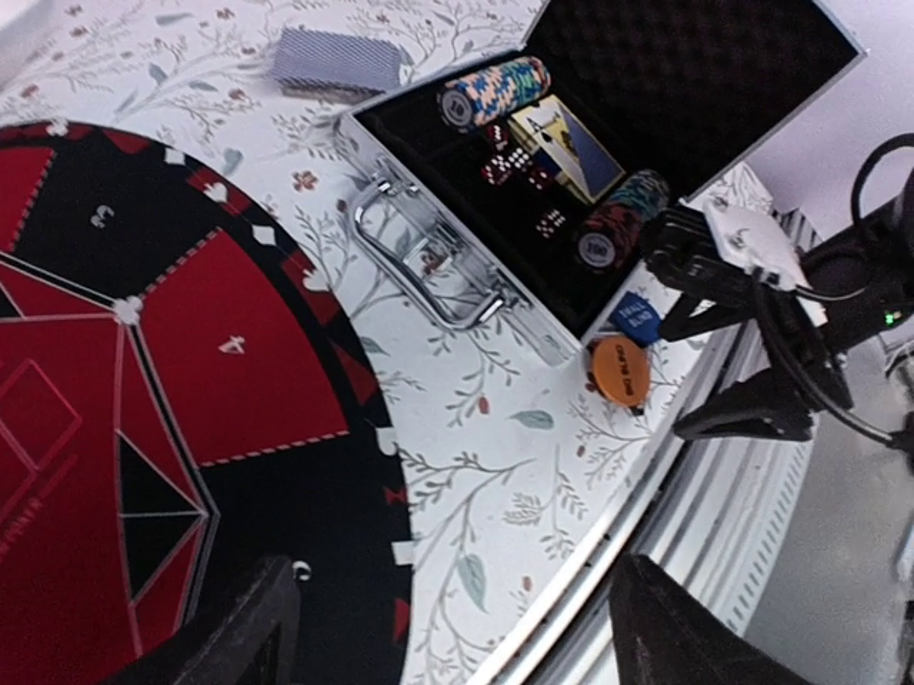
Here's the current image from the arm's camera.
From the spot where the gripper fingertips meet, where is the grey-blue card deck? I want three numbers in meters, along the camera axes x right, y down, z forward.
(-0.080, -0.245, 0.203)
